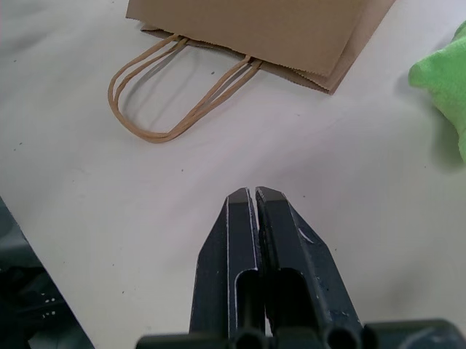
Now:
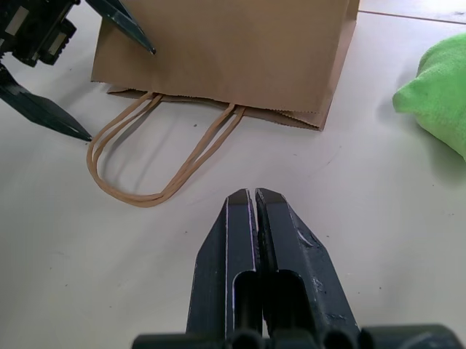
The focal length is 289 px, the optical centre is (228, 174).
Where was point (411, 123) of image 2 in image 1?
[426, 99]
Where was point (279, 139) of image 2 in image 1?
[286, 97]
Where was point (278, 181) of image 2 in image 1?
[274, 137]
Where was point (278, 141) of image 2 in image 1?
[285, 99]
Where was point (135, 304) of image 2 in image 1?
[132, 220]
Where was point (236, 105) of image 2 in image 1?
[252, 58]
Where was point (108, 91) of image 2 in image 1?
[141, 29]
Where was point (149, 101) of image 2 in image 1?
[175, 43]
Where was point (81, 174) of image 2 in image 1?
[107, 105]
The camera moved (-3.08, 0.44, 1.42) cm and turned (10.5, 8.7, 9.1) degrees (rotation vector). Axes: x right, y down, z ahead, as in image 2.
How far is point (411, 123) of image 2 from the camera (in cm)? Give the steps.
Match in image 1: (426, 99)
Lens distortion: small
Corrected for the turn = (426, 99) rotated by (-10.5, -8.7, -9.1) degrees = (353, 134)
Parallax in x = 353 - 411 = -58 px
Pixels from centre = 353 - 228 = 125 px
Depth = (focal length * move right - pixels from centre * move ahead) / parallax = (289 * (-3.08) - 125 * 1.42) / (-58) = (-890.12 - 177.5) / (-58) = -1067.62 / (-58) = 18.4 cm
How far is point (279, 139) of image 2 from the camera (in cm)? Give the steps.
Match in image 1: (286, 97)
Lens distortion: small
Corrected for the turn = (286, 97) rotated by (-10.5, -8.7, -9.1) degrees = (232, 148)
Parallax in x = 232 - 279 = -47 px
Pixels from centre = 232 - 228 = 4 px
Depth = (focal length * move right - pixels from centre * move ahead) / parallax = (289 * (-3.08) - 4 * 1.42) / (-47) = (-890.12 - 5.68) / (-47) = -895.8 / (-47) = 19.1 cm
